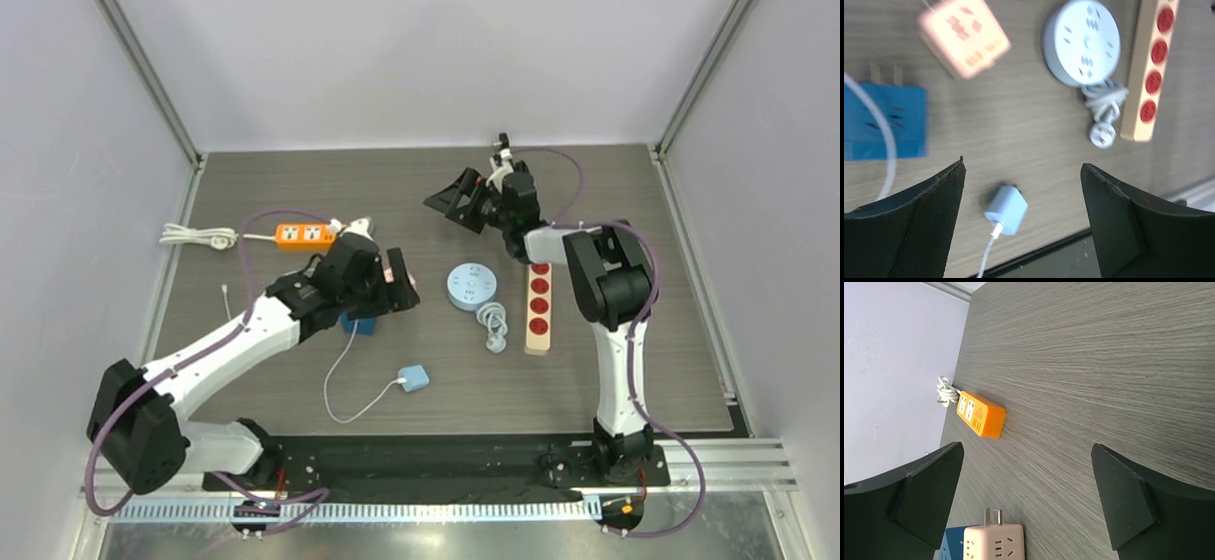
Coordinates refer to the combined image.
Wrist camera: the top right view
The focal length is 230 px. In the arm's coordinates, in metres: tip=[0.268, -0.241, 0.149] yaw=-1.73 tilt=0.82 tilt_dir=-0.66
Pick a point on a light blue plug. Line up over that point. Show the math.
Light blue plug: at (1006, 208)
Going straight down, the gripper lands at: (972, 138)
Gap right in the picture ≈ 0.027 m
Gap up in the picture ≈ -0.080 m
Picture right, in the arm's axes = (cos(yaw), sin(yaw)) = (cos(-1.73), sin(-1.73)) = (-0.159, -0.987)
Picture up, in the arm's axes = (-sin(yaw), cos(yaw)) = (0.987, -0.159)
Move = gap right * picture right + gap up * picture up = 0.027 * (-0.159, -0.987) + (-0.080) * (0.987, -0.159) = (-0.083, -0.014) m
New position = tip + move = (0.268, -0.241) + (-0.083, -0.014) = (0.185, -0.255) m
Distance to move = sqrt((-0.083)^2 + (-0.014)^2) = 0.084 m
Lined up before the move (within 0.02 m)? 0.084 >= 0.02, so no
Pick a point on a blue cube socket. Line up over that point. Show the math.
Blue cube socket: at (910, 131)
Going straight down, the gripper lands at: (972, 138)
Gap right in the picture ≈ -0.065 m
Gap up in the picture ≈ 0.020 m
Picture right, in the arm's axes = (cos(yaw), sin(yaw)) = (cos(-1.73), sin(-1.73)) = (-0.159, -0.987)
Picture up, in the arm's axes = (-sin(yaw), cos(yaw)) = (0.987, -0.159)
Move = gap right * picture right + gap up * picture up = -0.065 * (-0.159, -0.987) + 0.020 * (0.987, -0.159) = (0.030, 0.061) m
New position = tip + move = (0.268, -0.241) + (0.030, 0.061) = (0.298, -0.180) m
Distance to move = sqrt(0.030^2 + 0.061^2) = 0.068 m
Lined up before the move (within 0.02 m)? 0.068 >= 0.02, so no
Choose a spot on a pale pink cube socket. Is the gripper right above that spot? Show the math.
Pale pink cube socket: at (963, 38)
Going straight down, the gripper lands at: (972, 138)
Gap right in the picture ≈ -0.019 m
Gap up in the picture ≈ 0.095 m
Picture right, in the arm's axes = (cos(yaw), sin(yaw)) = (cos(-1.73), sin(-1.73)) = (-0.159, -0.987)
Picture up, in the arm's axes = (-sin(yaw), cos(yaw)) = (0.987, -0.159)
Move = gap right * picture right + gap up * picture up = -0.019 * (-0.159, -0.987) + 0.095 * (0.987, -0.159) = (0.097, 0.004) m
New position = tip + move = (0.268, -0.241) + (0.097, 0.004) = (0.365, -0.237) m
Distance to move = sqrt(0.097^2 + 0.004^2) = 0.097 m
Lined up (within 0.02 m)? 0.097 >= 0.02, so no
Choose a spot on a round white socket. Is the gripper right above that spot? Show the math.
Round white socket: at (1081, 40)
Going straight down, the gripper lands at: (972, 138)
Gap right in the picture ≈ 0.125 m
Gap up in the picture ≈ 0.115 m
Picture right, in the arm's axes = (cos(yaw), sin(yaw)) = (cos(-1.73), sin(-1.73)) = (-0.159, -0.987)
Picture up, in the arm's axes = (-sin(yaw), cos(yaw)) = (0.987, -0.159)
Move = gap right * picture right + gap up * picture up = 0.125 * (-0.159, -0.987) + 0.115 * (0.987, -0.159) = (0.094, -0.142) m
New position = tip + move = (0.268, -0.241) + (0.094, -0.142) = (0.362, -0.383) m
Distance to move = sqrt(0.094^2 + (-0.142)^2) = 0.170 m
Lined up (within 0.02 m)? 0.170 >= 0.02, so no
